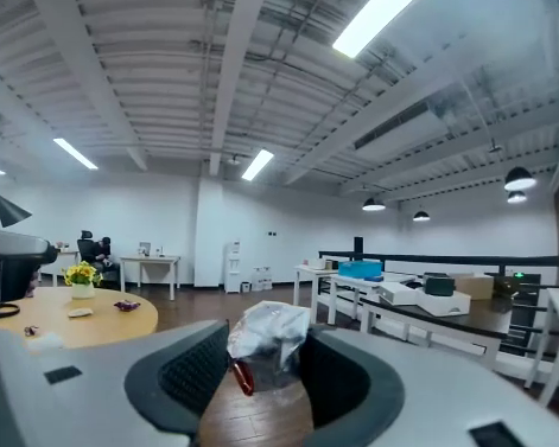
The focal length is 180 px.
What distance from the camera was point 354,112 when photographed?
7.448 feet

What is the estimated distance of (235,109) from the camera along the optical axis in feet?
7.410

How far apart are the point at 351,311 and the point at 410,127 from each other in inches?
105.72

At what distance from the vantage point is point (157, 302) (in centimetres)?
236.7

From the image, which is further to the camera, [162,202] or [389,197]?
[389,197]

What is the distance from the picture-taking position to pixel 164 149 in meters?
3.176

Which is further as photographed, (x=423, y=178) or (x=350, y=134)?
(x=423, y=178)

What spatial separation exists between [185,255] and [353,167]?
4369mm

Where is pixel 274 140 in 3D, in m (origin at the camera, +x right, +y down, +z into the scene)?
(-0.069, -1.497, 3.095)

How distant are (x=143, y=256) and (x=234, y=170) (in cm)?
276.3

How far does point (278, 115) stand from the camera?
242.9 centimetres

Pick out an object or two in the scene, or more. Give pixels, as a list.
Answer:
- crumpled wrapper (265,339)

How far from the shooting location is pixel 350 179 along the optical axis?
15.967ft

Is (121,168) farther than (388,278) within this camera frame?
Yes

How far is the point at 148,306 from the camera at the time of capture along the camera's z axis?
646 mm

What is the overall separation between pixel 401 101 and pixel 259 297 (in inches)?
148.06

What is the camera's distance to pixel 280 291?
3858 mm

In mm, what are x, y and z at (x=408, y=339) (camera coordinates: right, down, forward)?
(1457, 1245, 1534)
